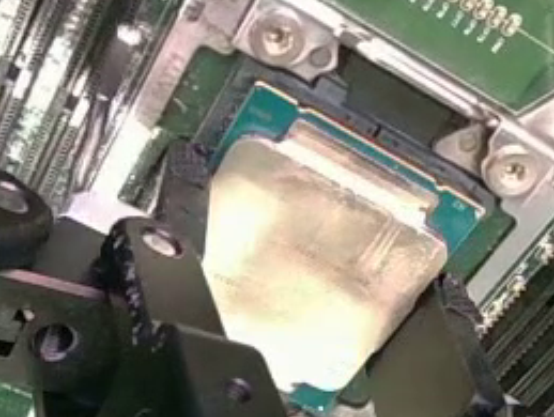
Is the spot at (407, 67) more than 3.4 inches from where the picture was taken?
yes
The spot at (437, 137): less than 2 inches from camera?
no
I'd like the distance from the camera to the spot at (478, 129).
~5.8 inches
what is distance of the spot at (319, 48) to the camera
~5.5 inches
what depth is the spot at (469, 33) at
~5.6 inches
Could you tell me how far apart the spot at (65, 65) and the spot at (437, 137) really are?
~2.5 inches
